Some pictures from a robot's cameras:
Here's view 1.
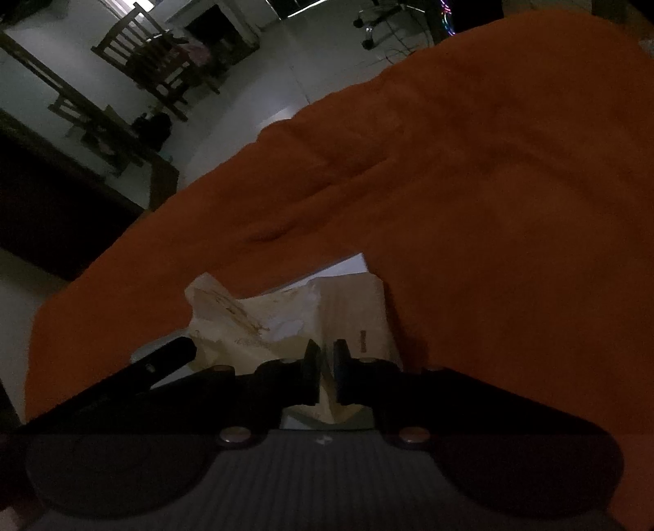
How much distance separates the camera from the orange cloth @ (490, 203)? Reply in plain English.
From the lens, the orange cloth @ (490, 203) is about 26.4 cm away.
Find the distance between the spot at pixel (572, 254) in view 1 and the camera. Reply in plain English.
From where the picture was taken, the spot at pixel (572, 254) in view 1 is about 21.1 cm away.
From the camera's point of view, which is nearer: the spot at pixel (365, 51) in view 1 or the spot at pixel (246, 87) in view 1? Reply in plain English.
The spot at pixel (365, 51) in view 1 and the spot at pixel (246, 87) in view 1 differ in depth, and the closer of them is the spot at pixel (365, 51) in view 1.
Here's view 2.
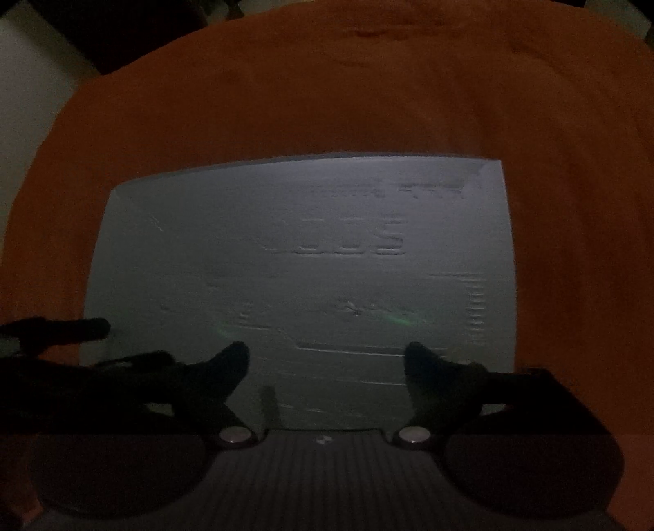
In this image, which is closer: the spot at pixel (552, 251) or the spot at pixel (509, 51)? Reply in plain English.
Of the spot at pixel (552, 251) and the spot at pixel (509, 51), the shallower in depth is the spot at pixel (552, 251).
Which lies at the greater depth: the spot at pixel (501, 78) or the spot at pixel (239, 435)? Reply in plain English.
Comparing the spot at pixel (501, 78) with the spot at pixel (239, 435), the object at greater depth is the spot at pixel (501, 78).
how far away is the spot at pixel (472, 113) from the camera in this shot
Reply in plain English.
The spot at pixel (472, 113) lies at roughly 26.0 cm from the camera.
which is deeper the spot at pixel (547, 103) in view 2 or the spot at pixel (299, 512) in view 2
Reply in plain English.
In terms of distance to the camera, between the spot at pixel (547, 103) in view 2 and the spot at pixel (299, 512) in view 2 the larger belongs to the spot at pixel (547, 103) in view 2.
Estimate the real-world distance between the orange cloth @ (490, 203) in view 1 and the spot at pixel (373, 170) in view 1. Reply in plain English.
The spot at pixel (373, 170) in view 1 lies at a distance from the orange cloth @ (490, 203) in view 1 of about 13.9 cm.
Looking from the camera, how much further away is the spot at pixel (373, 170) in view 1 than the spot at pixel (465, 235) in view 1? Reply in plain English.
The camera's distance to the spot at pixel (373, 170) in view 1 is greater than its distance to the spot at pixel (465, 235) in view 1 by 7.2 cm.
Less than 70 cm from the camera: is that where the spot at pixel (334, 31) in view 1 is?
No
